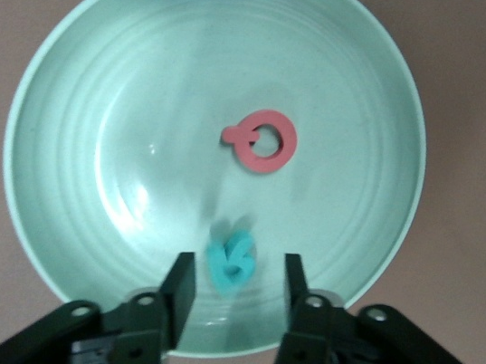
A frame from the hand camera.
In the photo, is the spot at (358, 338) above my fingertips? No.
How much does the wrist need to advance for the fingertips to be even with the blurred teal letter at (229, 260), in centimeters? 3.0 centimeters along the approach axis.
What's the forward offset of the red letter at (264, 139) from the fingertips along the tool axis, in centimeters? 3.2 centimeters along the approach axis.
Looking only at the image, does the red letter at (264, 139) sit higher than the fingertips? Yes.
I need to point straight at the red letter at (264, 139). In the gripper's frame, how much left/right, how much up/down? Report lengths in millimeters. The sideways and vertical offset from the gripper's axis to the red letter at (264, 139) is 12 millimeters right and 65 millimeters up.
